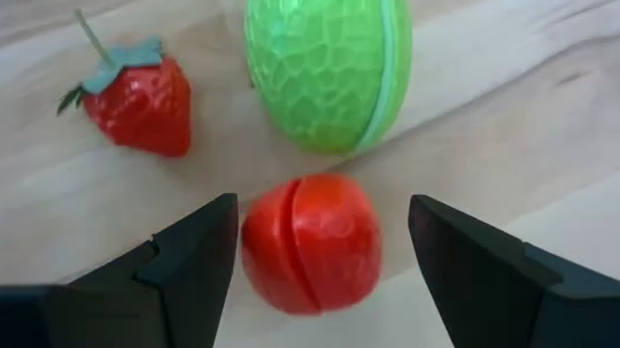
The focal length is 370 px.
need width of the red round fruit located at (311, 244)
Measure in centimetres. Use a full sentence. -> A grasp on the red round fruit located at (311, 244) requires a jaw opening of about 4.1 centimetres.
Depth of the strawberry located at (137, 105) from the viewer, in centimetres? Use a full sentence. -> Measured from the camera, the strawberry located at (137, 105) is 10.5 centimetres away.
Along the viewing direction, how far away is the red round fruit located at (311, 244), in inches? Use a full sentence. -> From where the picture was taken, the red round fruit located at (311, 244) is about 4.0 inches away.
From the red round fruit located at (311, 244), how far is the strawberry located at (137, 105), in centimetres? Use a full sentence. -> The actual distance between the red round fruit located at (311, 244) and the strawberry located at (137, 105) is close to 6.2 centimetres.
